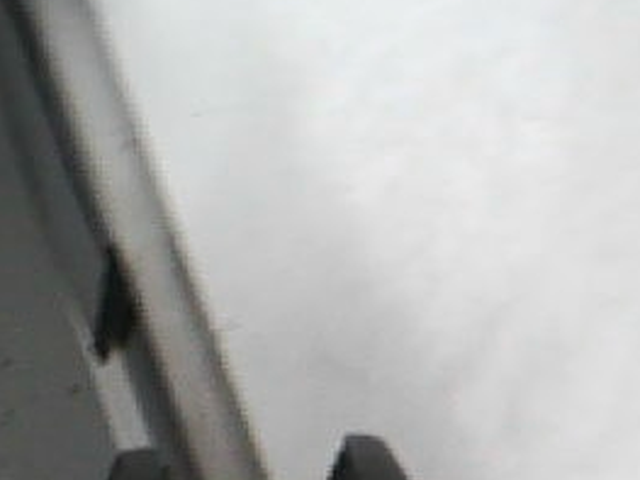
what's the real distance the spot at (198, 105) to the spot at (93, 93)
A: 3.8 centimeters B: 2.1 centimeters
A
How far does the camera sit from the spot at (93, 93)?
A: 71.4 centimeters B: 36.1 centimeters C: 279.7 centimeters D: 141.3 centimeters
B
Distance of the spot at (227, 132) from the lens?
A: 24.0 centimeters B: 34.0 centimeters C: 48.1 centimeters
B
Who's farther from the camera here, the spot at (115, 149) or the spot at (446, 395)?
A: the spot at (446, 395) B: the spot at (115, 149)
B
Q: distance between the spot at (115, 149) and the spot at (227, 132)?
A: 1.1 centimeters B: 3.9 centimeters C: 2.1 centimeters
B
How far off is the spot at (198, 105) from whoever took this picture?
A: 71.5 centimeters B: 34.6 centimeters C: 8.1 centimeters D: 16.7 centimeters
B
